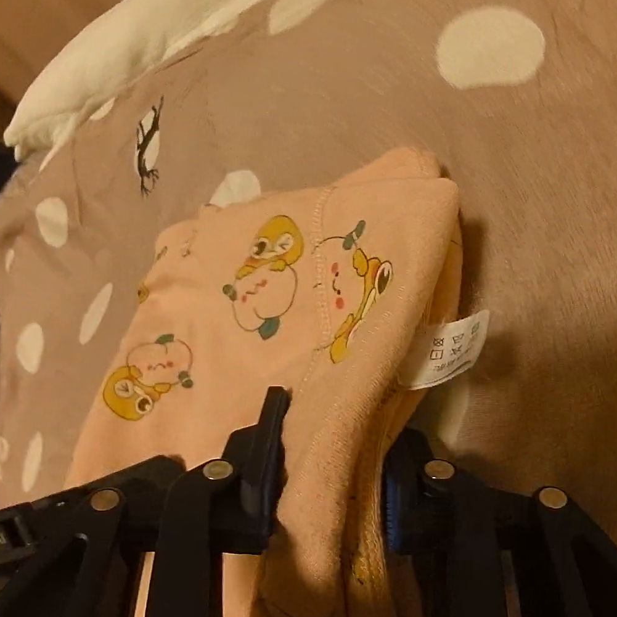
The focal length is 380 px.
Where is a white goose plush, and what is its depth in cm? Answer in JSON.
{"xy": [180, 22], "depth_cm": 39.9}
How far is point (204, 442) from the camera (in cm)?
13.8
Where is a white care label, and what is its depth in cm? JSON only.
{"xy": [450, 351], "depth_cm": 9.0}
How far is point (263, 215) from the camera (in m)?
0.166
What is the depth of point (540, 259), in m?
0.111
